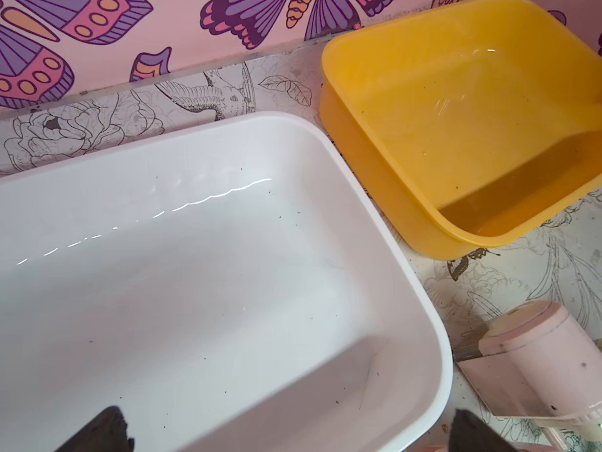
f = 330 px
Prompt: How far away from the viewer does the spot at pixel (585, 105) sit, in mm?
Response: Roughly 437 millimetres.

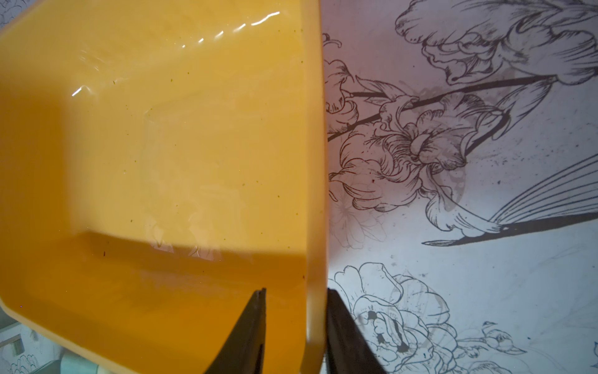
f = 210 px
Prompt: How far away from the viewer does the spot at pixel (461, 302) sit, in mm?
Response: Roughly 147 millimetres.

